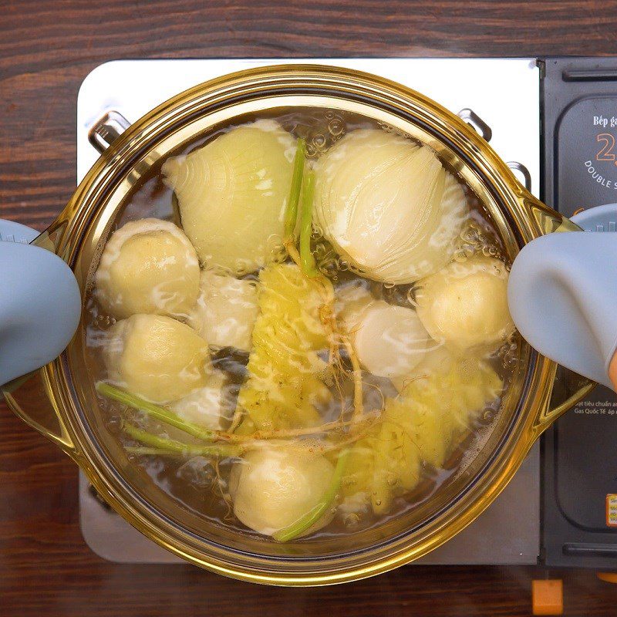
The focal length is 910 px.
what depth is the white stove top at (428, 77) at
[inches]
I'd estimate 19.7 in.

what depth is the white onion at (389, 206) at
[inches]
I'd estimate 16.9 in.

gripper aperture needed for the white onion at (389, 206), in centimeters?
7.7 cm

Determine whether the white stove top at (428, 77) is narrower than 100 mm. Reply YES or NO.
NO.

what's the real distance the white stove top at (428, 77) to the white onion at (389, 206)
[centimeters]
That's roughly 10.8 cm.

